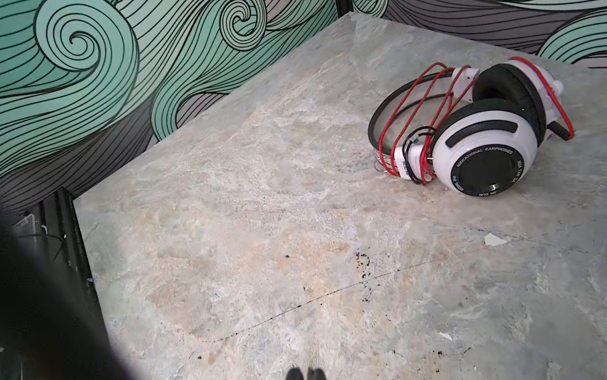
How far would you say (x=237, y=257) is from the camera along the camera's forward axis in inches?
16.26

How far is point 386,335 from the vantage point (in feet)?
1.01

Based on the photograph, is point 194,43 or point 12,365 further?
point 194,43

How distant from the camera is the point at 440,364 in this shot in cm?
28.0

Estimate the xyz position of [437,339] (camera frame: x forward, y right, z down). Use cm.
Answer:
(29.3, 12.5, 13.1)

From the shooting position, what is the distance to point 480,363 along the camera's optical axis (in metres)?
0.27

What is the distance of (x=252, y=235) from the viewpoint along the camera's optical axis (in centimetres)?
43.1

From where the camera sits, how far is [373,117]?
0.46 metres

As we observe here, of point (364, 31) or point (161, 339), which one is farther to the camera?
point (364, 31)

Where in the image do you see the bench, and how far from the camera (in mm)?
[280,217], 437 mm

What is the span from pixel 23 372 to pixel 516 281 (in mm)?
573

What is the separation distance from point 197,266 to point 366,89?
39.1 centimetres

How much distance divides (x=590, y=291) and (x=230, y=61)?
2.288ft

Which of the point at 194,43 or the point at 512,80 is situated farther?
the point at 194,43

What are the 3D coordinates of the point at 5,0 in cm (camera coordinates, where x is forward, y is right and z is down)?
(48.1, -43.9, -26.0)

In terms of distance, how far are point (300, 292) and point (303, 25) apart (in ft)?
2.09

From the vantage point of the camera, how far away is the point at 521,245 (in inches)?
12.91

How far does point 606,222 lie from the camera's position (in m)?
0.32
